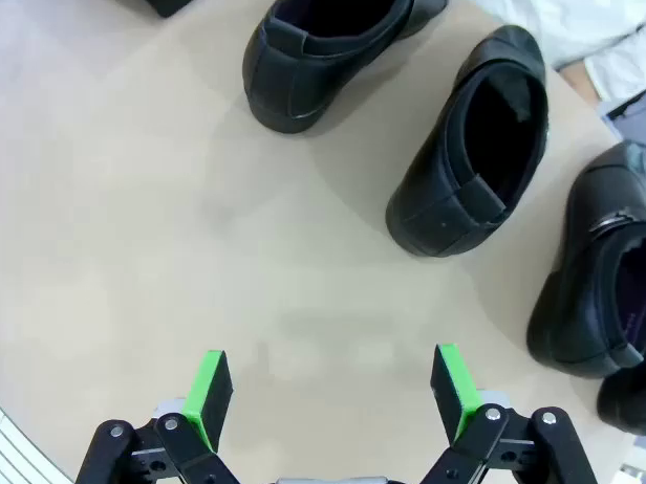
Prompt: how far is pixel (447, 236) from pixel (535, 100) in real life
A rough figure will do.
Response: 0.13 m

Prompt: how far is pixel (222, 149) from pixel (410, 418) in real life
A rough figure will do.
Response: 0.24 m

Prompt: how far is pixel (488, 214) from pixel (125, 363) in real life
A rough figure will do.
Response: 0.26 m

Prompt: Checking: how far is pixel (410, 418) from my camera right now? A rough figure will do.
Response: 0.26 m

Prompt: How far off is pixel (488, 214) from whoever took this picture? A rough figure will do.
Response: 0.20 m

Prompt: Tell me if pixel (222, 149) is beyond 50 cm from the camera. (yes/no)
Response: no

